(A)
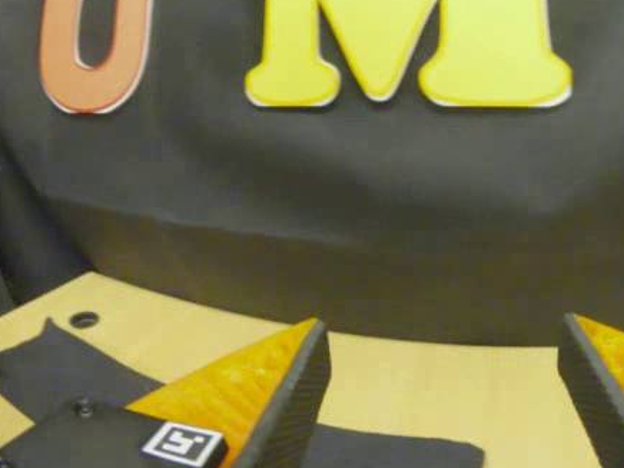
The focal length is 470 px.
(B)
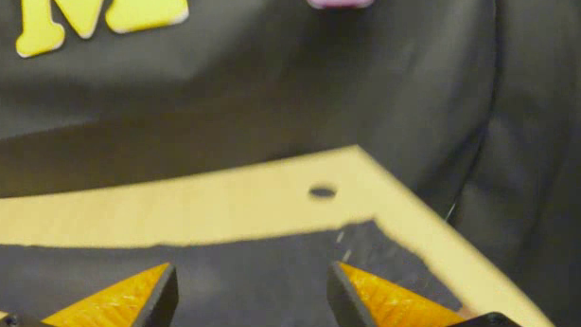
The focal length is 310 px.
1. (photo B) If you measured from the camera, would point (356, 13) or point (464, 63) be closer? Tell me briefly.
Of point (356, 13) and point (464, 63), nearest the camera position is point (356, 13).
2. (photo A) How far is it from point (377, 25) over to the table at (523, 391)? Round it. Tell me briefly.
The direct distance between point (377, 25) and the table at (523, 391) works out to 21 inches.
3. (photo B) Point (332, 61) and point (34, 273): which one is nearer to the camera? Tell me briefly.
Between point (332, 61) and point (34, 273), the one closer to the camera is point (34, 273).
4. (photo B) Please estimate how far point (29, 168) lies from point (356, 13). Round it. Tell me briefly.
The direct distance between point (29, 168) and point (356, 13) works out to 32 inches.
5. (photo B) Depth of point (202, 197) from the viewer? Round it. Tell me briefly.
Point (202, 197) is at a depth of 22 inches.
